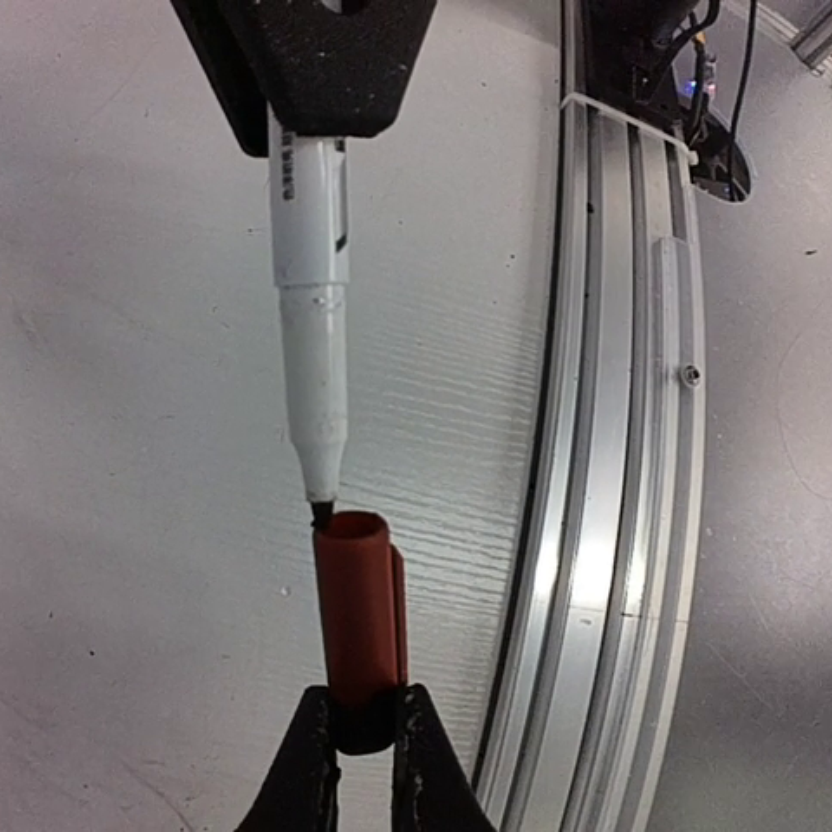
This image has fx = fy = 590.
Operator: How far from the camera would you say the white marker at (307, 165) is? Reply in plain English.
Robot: Relative to the camera, the white marker at (307, 165) sits at a depth of 6.9 centimeters.
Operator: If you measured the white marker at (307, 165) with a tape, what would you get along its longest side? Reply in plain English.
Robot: The longest side of the white marker at (307, 165) is approximately 4.8 centimeters.
